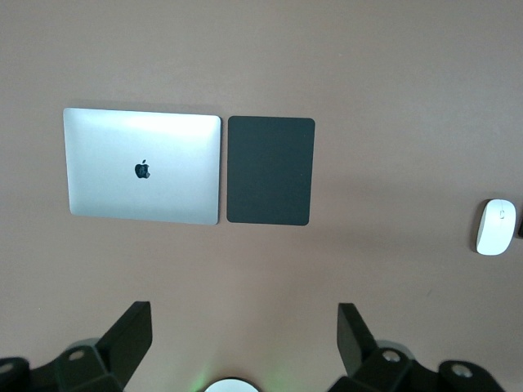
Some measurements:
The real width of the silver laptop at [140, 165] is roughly 210mm.
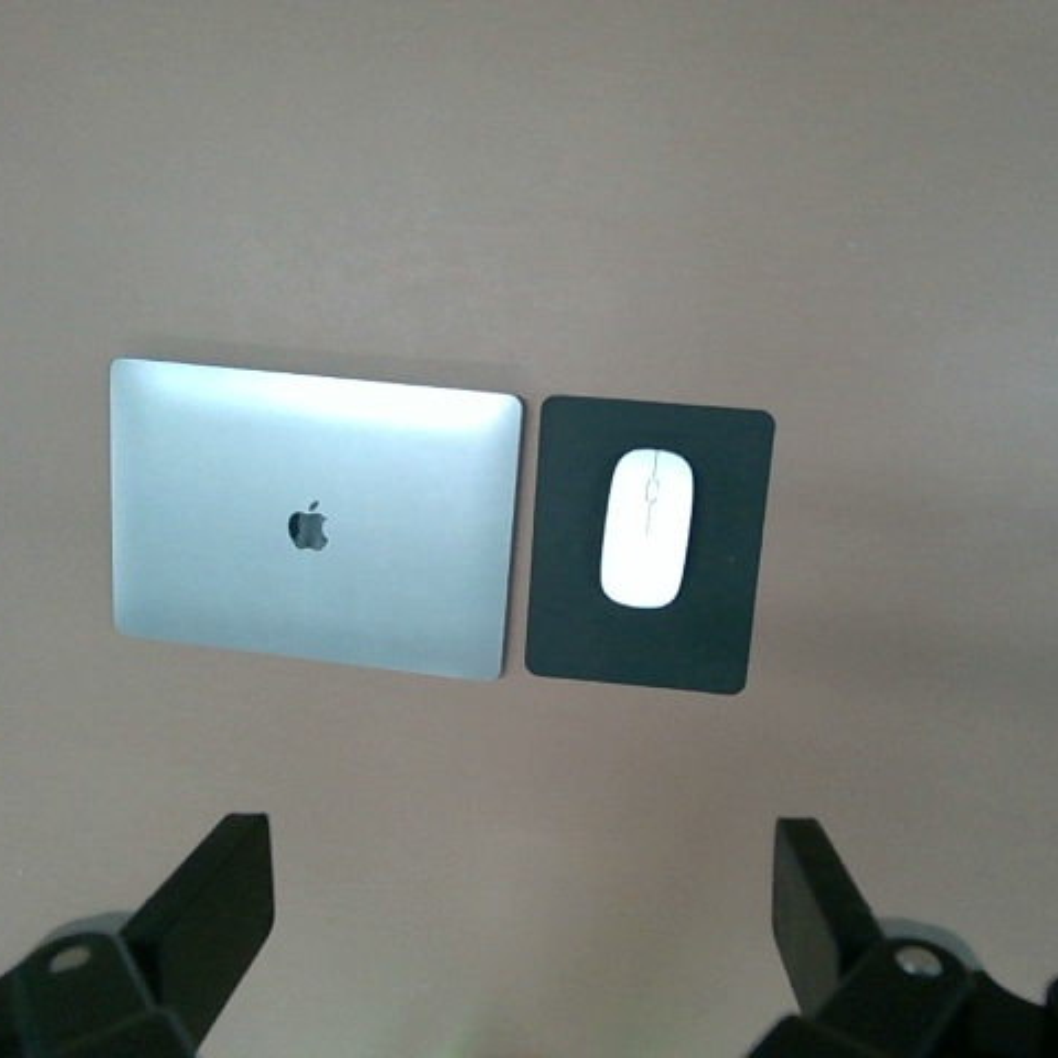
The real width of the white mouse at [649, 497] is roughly 59mm.
